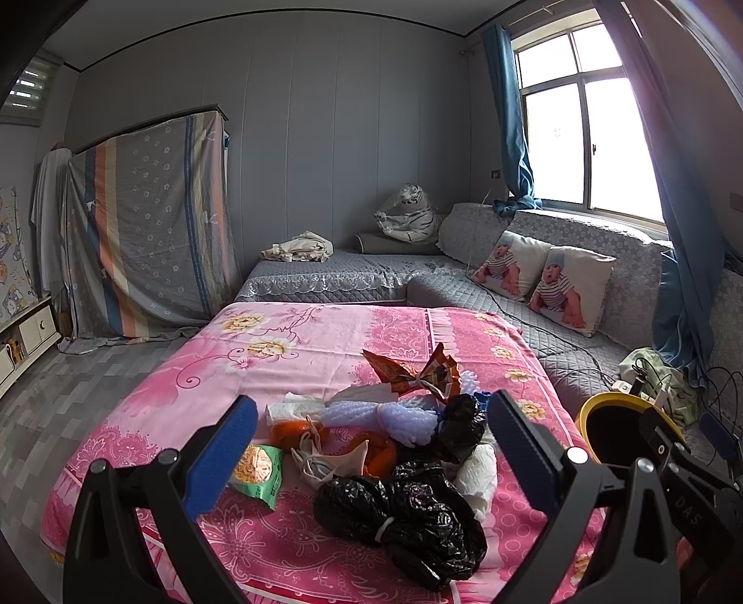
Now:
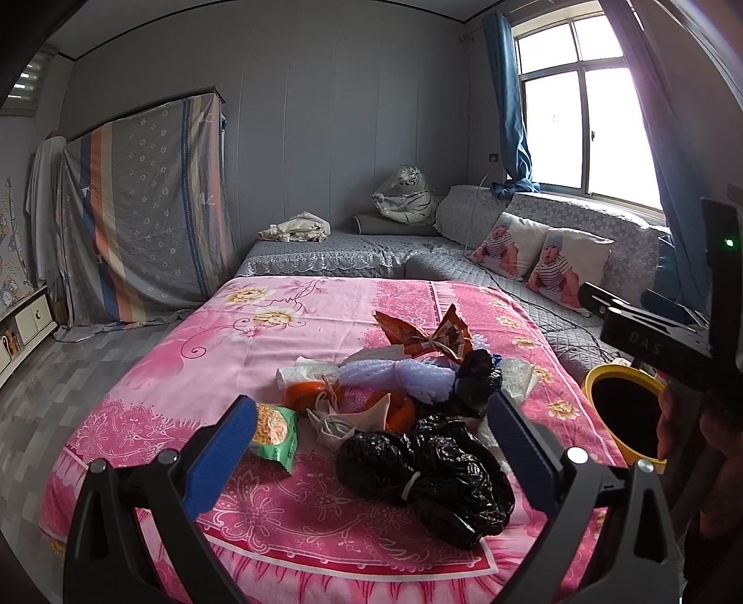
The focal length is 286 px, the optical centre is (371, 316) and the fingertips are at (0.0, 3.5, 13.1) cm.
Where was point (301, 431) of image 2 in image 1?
[285, 469]
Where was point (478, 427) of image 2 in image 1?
[457, 473]
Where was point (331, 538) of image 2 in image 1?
[307, 573]
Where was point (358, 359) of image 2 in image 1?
[343, 398]
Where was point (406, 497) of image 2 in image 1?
[379, 540]
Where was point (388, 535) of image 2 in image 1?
[362, 574]
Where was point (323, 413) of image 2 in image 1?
[306, 453]
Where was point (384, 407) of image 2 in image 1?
[362, 453]
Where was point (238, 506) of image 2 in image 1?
[224, 537]
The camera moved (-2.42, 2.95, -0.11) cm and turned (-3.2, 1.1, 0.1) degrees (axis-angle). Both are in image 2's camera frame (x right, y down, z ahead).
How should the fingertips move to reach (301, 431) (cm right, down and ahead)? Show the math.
Match in image 1: (285, 469)
Lens distortion: too large to triangulate
Depth by eye ≈ 28.3 cm
Right of the camera ≈ -7.6 cm
Down from the camera ≈ 12.4 cm
From the fingertips = (right, down, depth) - fingertips = (-7.6, 12.4, 28.3) - (0.0, 3.5, 13.1) = (-7.6, 8.9, 15.2) cm
Between the fingers? no
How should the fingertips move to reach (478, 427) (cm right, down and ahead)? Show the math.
Match in image 1: (457, 473)
Lens distortion: large, but it has little effect on this depth
With the camera's turn undone = (457, 473) rotated by (3.2, -1.1, -0.1) degrees = (449, 452)
Disparity in x = 449 - 478 = -29 px
Pixels from centre = 449 - 371 = 78 px
Depth = (focal length * move right - pixels from centre * move ahead) / disparity = (286 * (-2.42) - 78 * (-0.11)) / (-29) = (-692.12 - (-8.58)) / (-29) = -683.54 / (-29) = 23.6 cm
Right of the camera ≈ 9.8 cm
Down from the camera ≈ 10.2 cm
From the fingertips = (right, down, depth) - fingertips = (9.8, 10.2, 23.6) - (0.0, 3.5, 13.1) = (9.8, 6.7, 10.5) cm
Between the fingers? no
